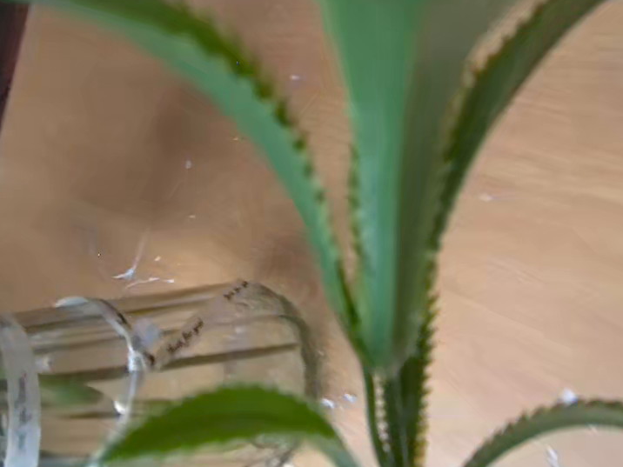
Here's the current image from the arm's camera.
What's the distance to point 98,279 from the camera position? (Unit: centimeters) 51 cm.
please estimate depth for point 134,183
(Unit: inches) 19 in.
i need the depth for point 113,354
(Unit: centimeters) 26 cm.
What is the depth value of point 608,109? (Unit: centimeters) 23 cm.
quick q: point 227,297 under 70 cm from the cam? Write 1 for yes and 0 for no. 1
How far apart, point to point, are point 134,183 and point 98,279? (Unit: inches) 3 in.
